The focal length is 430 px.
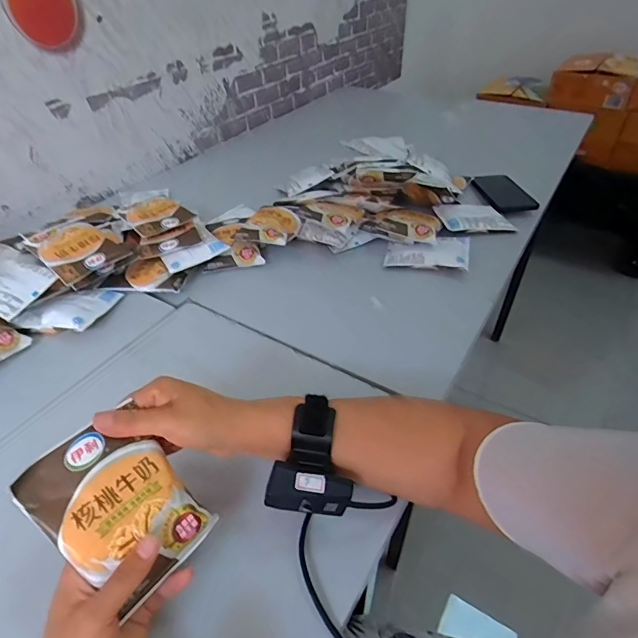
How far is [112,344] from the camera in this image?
0.577 meters

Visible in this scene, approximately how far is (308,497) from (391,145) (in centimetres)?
76.0

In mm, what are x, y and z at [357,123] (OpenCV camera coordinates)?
(139, -711, 1583)

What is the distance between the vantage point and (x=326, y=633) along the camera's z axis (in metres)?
0.339

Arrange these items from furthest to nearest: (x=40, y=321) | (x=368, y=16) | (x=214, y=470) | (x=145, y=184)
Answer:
(x=368, y=16) → (x=145, y=184) → (x=40, y=321) → (x=214, y=470)

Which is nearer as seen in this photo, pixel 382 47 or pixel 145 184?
pixel 145 184

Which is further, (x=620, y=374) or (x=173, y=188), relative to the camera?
(x=620, y=374)

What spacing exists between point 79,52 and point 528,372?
1.985m

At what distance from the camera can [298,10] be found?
124.8cm

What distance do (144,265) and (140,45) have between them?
1.702ft

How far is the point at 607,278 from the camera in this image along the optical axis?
1768 millimetres

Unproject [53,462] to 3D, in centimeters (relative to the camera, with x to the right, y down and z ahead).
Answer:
(-19.9, 10.7, 32.6)

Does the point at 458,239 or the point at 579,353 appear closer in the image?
the point at 458,239

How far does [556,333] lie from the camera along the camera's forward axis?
1887 mm

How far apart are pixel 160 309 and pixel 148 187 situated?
50.7 centimetres

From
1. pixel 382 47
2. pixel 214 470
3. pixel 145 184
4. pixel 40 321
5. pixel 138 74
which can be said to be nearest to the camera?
pixel 214 470

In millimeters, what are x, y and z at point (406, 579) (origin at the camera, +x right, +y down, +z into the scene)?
(214, 635, 1059)

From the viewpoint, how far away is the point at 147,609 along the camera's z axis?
0.335 meters

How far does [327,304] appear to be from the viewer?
70.9 cm

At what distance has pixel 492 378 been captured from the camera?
2.062m

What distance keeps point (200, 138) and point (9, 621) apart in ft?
3.314

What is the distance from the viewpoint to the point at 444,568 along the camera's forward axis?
41.52 inches

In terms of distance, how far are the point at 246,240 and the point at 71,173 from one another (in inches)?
16.56
